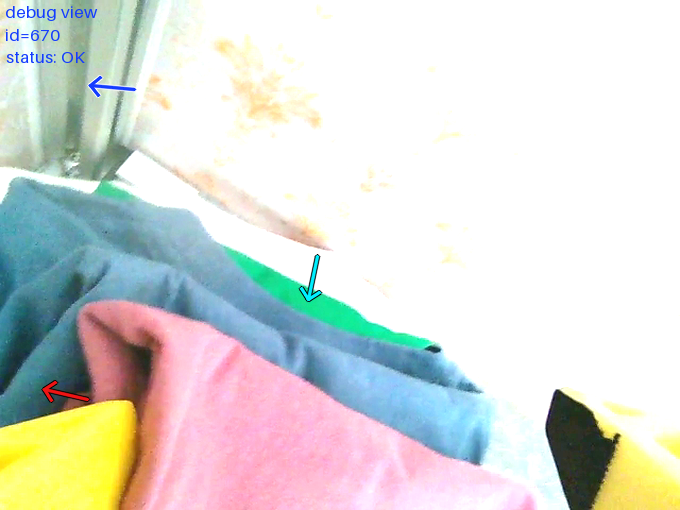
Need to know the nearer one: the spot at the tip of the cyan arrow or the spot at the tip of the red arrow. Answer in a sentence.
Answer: In this photo, of the spot at the tip of the cyan arrow and the spot at the tip of the red arrow, the one closer to the camera is the spot at the tip of the red arrow.
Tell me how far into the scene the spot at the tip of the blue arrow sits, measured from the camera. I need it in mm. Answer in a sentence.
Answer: The distance from the camera to the spot at the tip of the blue arrow comes out to 198 mm.
